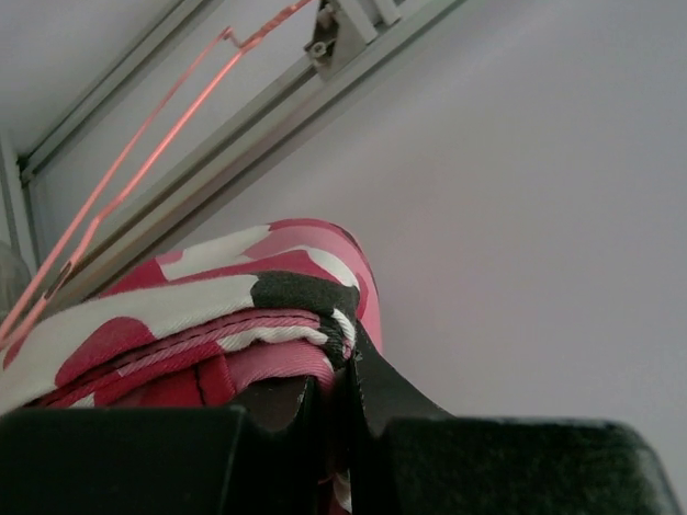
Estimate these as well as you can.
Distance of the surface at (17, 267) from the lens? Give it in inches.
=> The range from the camera to the surface at (17, 267) is 17.1 inches.
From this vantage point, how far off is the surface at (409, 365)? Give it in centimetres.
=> The surface at (409, 365) has a depth from the camera of 32.8 centimetres.
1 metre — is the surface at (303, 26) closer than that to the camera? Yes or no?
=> Yes
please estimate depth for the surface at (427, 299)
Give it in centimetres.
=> The z-distance from the camera to the surface at (427, 299) is 33.4 centimetres.
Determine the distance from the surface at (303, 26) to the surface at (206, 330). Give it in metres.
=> Going straight from the surface at (303, 26) to the surface at (206, 330) covers 0.464 metres.
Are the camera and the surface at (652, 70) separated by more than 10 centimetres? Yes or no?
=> Yes
